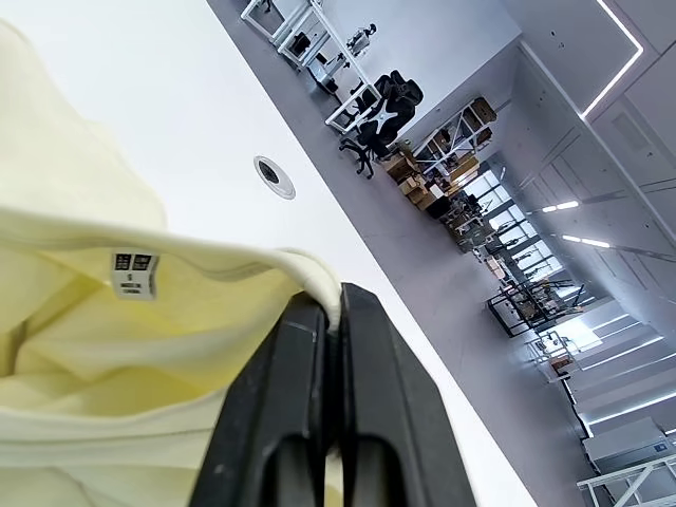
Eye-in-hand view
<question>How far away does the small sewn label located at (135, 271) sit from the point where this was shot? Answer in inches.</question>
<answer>3.9 inches</answer>
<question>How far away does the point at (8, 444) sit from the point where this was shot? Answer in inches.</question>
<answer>3.5 inches</answer>
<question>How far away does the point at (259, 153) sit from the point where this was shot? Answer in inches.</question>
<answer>14.7 inches</answer>
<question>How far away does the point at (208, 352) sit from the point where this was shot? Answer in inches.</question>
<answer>3.8 inches</answer>
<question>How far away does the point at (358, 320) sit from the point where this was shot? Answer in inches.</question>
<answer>2.8 inches</answer>
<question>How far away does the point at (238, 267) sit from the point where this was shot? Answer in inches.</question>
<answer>3.2 inches</answer>
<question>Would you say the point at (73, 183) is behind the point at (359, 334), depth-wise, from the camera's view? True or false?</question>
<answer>True</answer>
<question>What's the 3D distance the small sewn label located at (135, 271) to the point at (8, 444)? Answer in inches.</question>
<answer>2.4 inches</answer>
